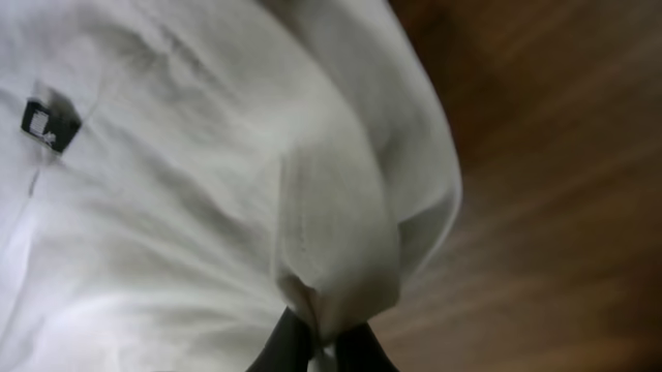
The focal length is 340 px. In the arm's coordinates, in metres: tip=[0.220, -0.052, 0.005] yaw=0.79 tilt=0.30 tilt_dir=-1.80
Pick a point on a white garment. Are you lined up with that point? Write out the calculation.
White garment: at (246, 192)
Spot straight below the gripper: (341, 262)
Error right in the picture ≈ -0.031 m
Error up in the picture ≈ 0.023 m
Picture right, in the arm's axes = (cos(yaw), sin(yaw)) = (cos(0.79), sin(0.79)) = (0.704, 0.710)
Picture up, in the arm's axes = (-sin(yaw), cos(yaw)) = (-0.710, 0.704)
Move = error right * picture right + error up * picture up = -0.031 * (0.704, 0.710) + 0.023 * (-0.710, 0.704) = (-0.038, -0.006) m
New position = tip + move = (0.220, -0.052) + (-0.038, -0.006) = (0.182, -0.058) m
Length of the move = sqrt((-0.038)^2 + (-0.006)^2) = 0.038 m
Lined up (within 0.02 m)? 0.038 >= 0.02, so no
